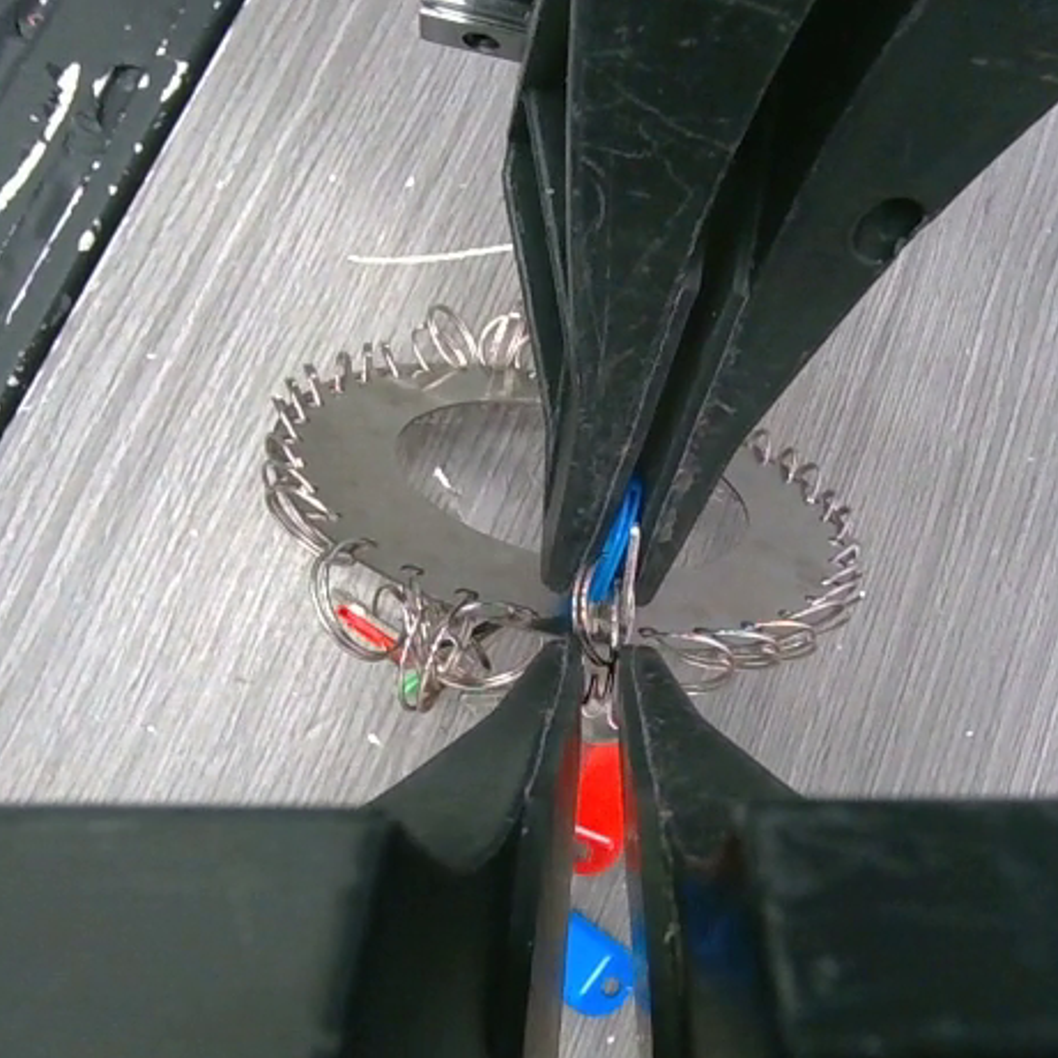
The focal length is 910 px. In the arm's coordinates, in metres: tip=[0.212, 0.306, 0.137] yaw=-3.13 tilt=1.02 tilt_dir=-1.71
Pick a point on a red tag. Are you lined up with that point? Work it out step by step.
Red tag: pixel (601, 785)
Going straight down, the gripper lands at: (597, 663)
Error right in the image ≈ 0.028 m
Error up in the image ≈ -0.034 m
Image right, in the arm's axes = (cos(yaw), sin(yaw)) = (cos(-3.13), sin(-3.13)) = (-1.000, -0.012)
Image up, in the arm's axes = (-sin(yaw), cos(yaw)) = (0.012, -1.000)
Move = error right × image right + error up × image up = 0.028 × (-1.000, -0.012) + (-0.034) × (0.012, -1.000) = (-0.028, 0.034) m
Target = tip + move = (0.212, 0.306) + (-0.028, 0.034) = (0.184, 0.340) m
Length of the move = √((-0.028)² + 0.034²) = 0.044 m
Lined up (within 0.02 m)? 0.044 ≥ 0.02, so no
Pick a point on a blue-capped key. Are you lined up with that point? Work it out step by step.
Blue-capped key: pixel (601, 964)
Going straight down, the gripper lands at: (597, 663)
Error right in the image ≈ 0.028 m
Error up in the image ≈ -0.085 m
Image right, in the arm's axes = (cos(yaw), sin(yaw)) = (cos(-3.13), sin(-3.13)) = (-1.000, -0.012)
Image up, in the arm's axes = (-sin(yaw), cos(yaw)) = (0.012, -1.000)
Move = error right × image right + error up × image up = 0.028 × (-1.000, -0.012) + (-0.085) × (0.012, -1.000) = (-0.029, 0.085) m
Target = tip + move = (0.212, 0.306) + (-0.029, 0.085) = (0.183, 0.391) m
Length of the move = √((-0.029)² + 0.085²) = 0.090 m
Lined up (within 0.02 m)? 0.090 ≥ 0.02, so no
